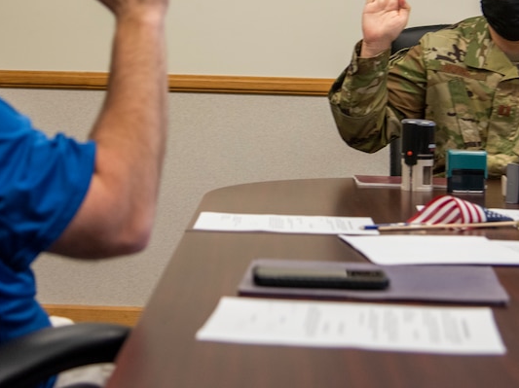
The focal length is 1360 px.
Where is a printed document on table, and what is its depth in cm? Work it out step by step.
Position in the image: (354, 325)
Edges: (207, 320), (499, 334)
Span in the image = √((499 - 207)² + (334 - 320)²) = 292 px
Physical span ≈ 27.9 cm
Depth = focal length × physical span / span in the image = 1360 × 27.9 / 292 = 129.9 cm
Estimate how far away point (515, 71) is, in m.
2.655
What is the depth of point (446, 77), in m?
2.676
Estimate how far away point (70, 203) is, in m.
1.379
